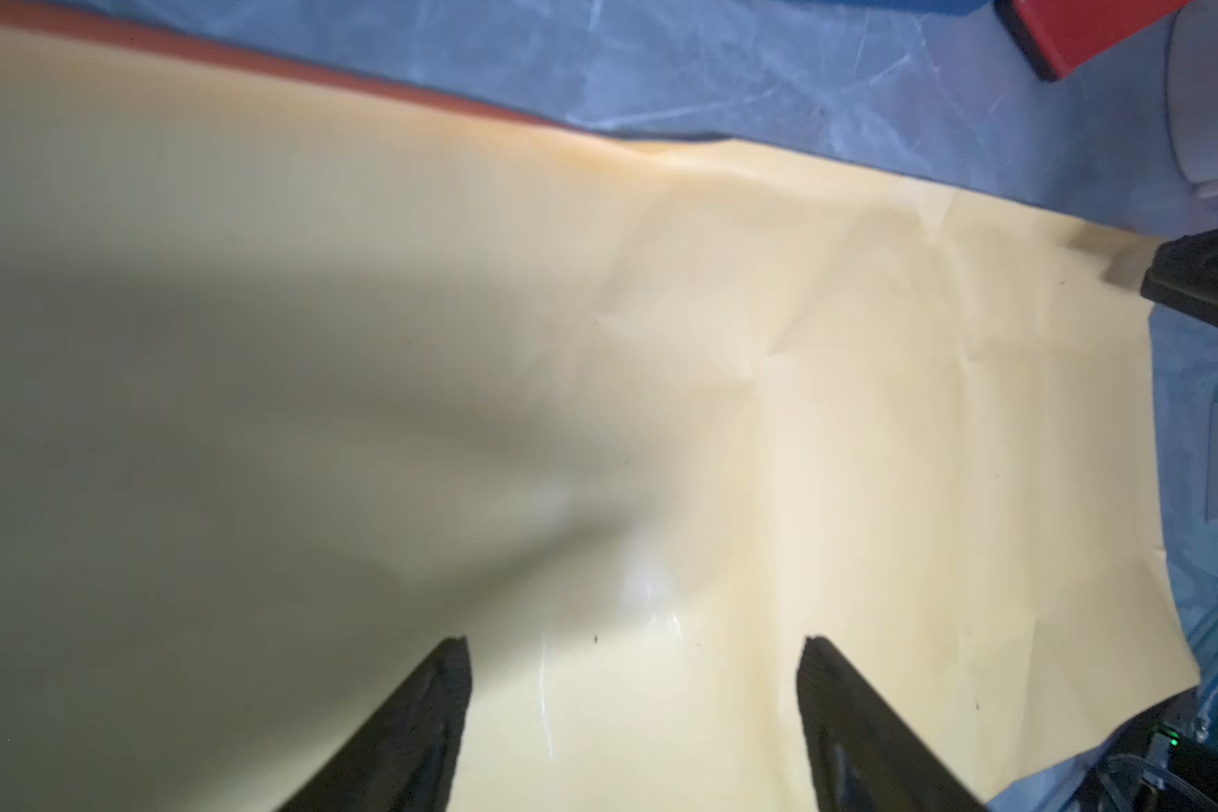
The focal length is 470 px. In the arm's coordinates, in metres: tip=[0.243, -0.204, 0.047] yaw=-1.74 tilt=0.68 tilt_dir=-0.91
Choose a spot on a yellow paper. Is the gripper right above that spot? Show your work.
Yellow paper: at (626, 411)
Spot straight below the gripper: (573, 602)
Error right in the picture ≈ 0.014 m
Error up in the picture ≈ 0.048 m
Picture right, in the arm's axes = (cos(yaw), sin(yaw)) = (cos(-1.74), sin(-1.74)) = (-0.168, -0.986)
Picture up, in the arm's axes = (-sin(yaw), cos(yaw)) = (0.986, -0.168)
Move = error right × picture right + error up × picture up = 0.014 × (-0.168, -0.986) + 0.048 × (0.986, -0.168) = (0.045, -0.022) m
Goal = tip + move = (0.243, -0.204) + (0.045, -0.022) = (0.288, -0.226) m
Length of the move = √(0.045² + (-0.022)²) = 0.050 m
Lined up (within 0.02 m)? 0.050 ≥ 0.02, so no
